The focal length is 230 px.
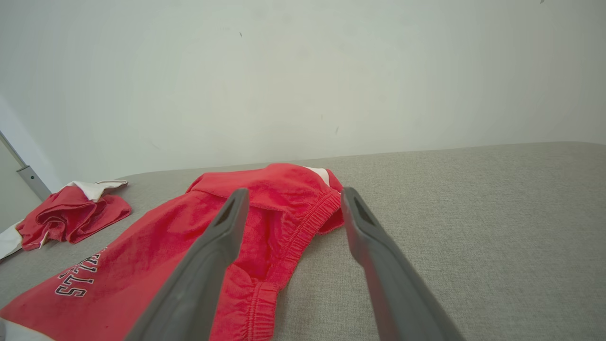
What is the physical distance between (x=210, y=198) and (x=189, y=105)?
1.480ft

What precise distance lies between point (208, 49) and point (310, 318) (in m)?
0.56

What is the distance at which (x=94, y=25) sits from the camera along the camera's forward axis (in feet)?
1.81

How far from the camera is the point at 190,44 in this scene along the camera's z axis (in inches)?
20.48

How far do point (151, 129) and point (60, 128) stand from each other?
1.307 feet

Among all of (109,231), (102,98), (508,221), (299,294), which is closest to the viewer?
(299,294)

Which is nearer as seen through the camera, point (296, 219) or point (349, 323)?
point (349, 323)

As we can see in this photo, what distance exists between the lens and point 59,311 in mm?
197

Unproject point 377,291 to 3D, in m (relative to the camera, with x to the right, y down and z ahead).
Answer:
(0.023, 0.037, 0.070)

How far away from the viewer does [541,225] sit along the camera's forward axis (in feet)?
0.65

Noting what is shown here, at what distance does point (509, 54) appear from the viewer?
1.300ft

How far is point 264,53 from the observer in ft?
1.62

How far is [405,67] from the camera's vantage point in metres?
0.45

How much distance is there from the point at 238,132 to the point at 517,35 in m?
0.59

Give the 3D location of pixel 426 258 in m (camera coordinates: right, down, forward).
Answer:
(0.104, 0.075, 0.193)

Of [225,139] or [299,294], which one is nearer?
[299,294]

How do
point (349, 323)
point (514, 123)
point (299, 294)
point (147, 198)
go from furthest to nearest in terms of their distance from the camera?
point (514, 123) > point (147, 198) > point (299, 294) > point (349, 323)

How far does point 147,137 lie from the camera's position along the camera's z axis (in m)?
0.68

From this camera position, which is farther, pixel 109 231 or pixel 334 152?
pixel 334 152

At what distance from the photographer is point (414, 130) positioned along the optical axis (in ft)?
1.64

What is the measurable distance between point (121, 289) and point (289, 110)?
439 mm

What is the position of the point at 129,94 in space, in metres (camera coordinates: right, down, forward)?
(-0.474, -0.206, 0.623)

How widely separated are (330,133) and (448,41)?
0.929ft
